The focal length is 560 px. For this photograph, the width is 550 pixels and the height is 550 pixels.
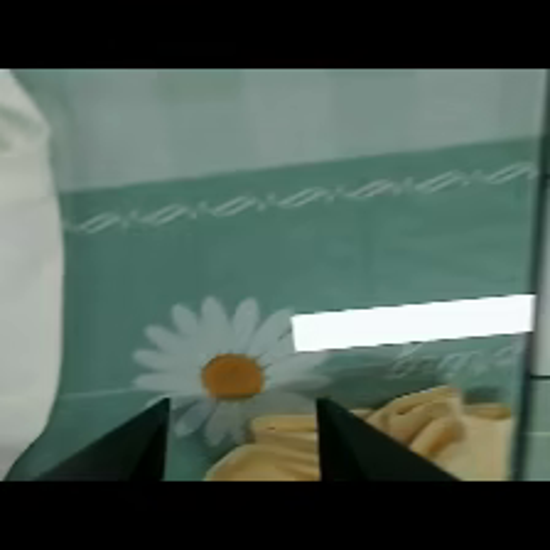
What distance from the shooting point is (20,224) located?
11.49 inches

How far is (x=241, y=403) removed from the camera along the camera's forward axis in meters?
0.36

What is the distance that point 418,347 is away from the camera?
1.136 feet

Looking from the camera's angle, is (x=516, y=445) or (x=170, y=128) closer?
(x=170, y=128)

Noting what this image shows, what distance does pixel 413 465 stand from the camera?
140mm

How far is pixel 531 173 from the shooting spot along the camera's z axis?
298 millimetres

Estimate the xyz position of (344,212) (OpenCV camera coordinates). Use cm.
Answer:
(5.7, -5.1, 30.0)

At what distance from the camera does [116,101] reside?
0.26m

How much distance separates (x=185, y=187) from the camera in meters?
0.29

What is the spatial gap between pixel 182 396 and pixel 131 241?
11.1 centimetres

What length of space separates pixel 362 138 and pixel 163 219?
109 mm

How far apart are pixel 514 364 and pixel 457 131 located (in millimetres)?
158

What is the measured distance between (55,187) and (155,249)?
0.194 ft

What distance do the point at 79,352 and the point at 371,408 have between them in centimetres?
18.8

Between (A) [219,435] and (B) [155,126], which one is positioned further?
(A) [219,435]

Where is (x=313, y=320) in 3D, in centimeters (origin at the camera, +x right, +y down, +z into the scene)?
(4.4, 0.8, 33.2)

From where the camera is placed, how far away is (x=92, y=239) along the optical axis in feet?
0.98

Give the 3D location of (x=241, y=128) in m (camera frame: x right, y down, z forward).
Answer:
(0.001, -0.087, 0.275)

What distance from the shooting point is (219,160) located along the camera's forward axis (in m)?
0.28

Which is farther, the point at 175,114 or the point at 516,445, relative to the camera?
the point at 516,445

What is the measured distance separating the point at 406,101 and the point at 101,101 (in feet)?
0.48
